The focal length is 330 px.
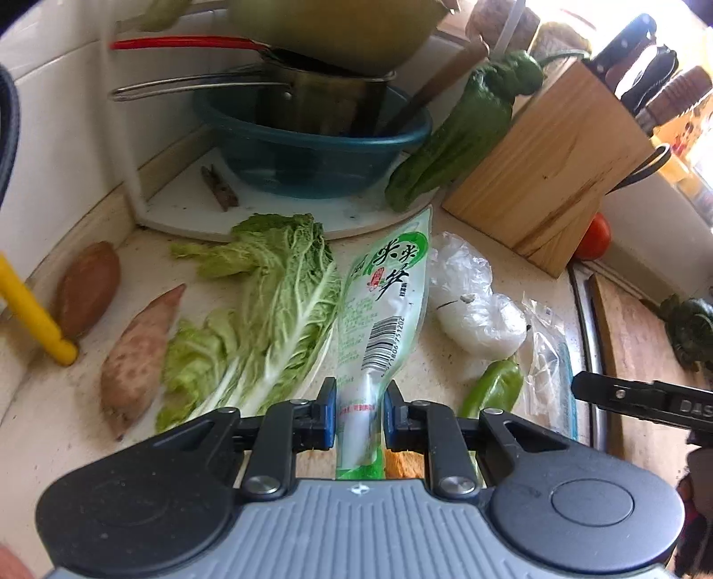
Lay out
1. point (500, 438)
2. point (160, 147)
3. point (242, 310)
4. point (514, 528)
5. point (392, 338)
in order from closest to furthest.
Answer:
point (514, 528), point (500, 438), point (392, 338), point (242, 310), point (160, 147)

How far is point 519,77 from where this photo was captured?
22.1 cm

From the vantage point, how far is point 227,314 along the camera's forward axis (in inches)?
8.17

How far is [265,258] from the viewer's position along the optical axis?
0.676ft

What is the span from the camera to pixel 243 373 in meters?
0.169

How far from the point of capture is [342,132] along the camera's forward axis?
0.261 meters

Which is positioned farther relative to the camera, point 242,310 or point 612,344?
point 612,344

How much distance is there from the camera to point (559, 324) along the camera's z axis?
0.275 meters

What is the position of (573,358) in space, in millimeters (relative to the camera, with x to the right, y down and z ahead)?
(204, 48, 267)

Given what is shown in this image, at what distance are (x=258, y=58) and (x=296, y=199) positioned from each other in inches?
5.27

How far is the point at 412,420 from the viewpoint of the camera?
0.098 metres

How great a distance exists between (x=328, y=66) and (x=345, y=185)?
0.106m

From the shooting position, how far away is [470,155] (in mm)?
257

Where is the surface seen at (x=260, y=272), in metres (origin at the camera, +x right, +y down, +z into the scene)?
(-0.062, -0.022, 0.204)

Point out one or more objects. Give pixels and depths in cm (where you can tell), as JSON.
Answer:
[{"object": "cabbage leaf", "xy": [268, 303], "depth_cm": 18.6}, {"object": "clear wrapper", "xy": [546, 356]}, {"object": "bag", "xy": [473, 299], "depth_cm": 21.8}]

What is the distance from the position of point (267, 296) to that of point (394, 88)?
0.246 m

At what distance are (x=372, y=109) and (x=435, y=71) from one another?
0.076 m
